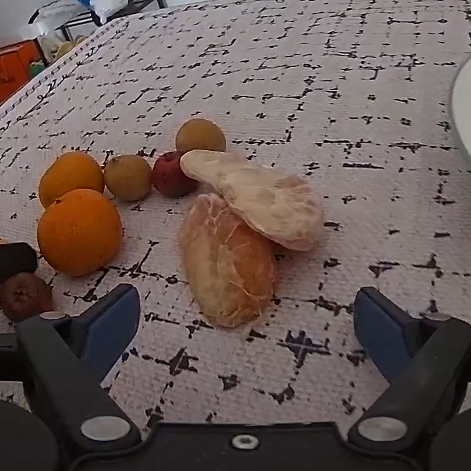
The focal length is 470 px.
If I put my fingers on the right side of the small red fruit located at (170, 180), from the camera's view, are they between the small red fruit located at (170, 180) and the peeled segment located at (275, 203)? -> yes
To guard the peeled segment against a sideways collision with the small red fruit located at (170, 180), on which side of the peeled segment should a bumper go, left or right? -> left
